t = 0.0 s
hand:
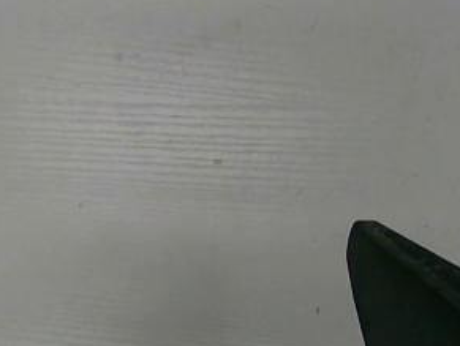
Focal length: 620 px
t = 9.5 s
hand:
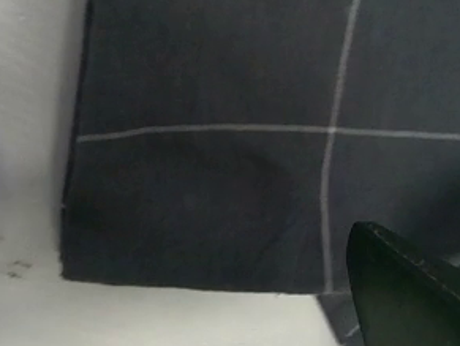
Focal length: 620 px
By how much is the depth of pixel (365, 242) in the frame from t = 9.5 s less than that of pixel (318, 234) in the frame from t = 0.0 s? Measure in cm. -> 18.2 centimetres
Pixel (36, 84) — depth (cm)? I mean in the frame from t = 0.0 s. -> About 31.4 centimetres
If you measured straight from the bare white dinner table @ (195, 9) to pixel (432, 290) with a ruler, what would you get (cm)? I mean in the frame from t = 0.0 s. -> About 24.7 centimetres
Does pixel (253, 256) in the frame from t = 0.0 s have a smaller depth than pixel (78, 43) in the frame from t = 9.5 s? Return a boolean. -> False
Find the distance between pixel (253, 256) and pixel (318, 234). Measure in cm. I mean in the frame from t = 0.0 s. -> About 3.5 centimetres
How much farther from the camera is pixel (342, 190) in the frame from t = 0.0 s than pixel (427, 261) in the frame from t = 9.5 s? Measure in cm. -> 20.6 centimetres
